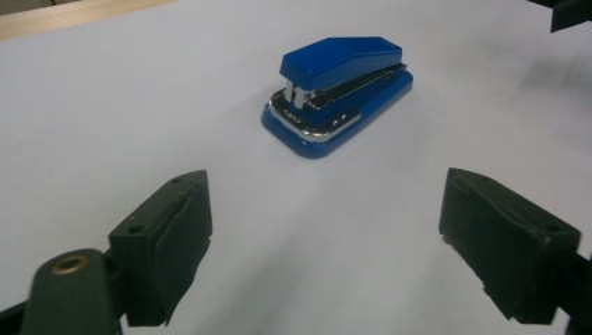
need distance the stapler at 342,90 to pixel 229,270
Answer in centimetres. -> Estimated: 13.7 centimetres.
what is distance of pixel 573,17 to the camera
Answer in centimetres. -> 26.0 centimetres or so.
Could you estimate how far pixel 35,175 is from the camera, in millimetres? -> I'd say 170 millimetres.
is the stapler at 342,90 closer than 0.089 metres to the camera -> No.
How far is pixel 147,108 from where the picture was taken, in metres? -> About 0.215 metres from the camera.
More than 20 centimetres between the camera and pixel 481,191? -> No.
